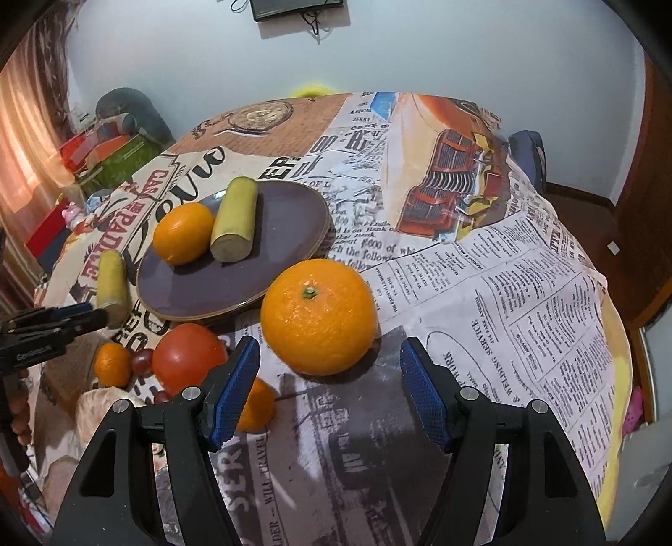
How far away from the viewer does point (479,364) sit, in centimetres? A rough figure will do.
Around 13 centimetres.
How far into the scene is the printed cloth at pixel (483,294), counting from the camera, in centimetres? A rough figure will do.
Around 16 centimetres.
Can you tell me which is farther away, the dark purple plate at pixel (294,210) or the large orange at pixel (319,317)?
The dark purple plate.
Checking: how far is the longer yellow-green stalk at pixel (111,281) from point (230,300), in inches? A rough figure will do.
Around 6 inches.
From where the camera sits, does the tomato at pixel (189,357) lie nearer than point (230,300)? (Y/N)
Y.
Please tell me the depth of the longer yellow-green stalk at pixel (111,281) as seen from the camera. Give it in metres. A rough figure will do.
Around 0.19 metres.
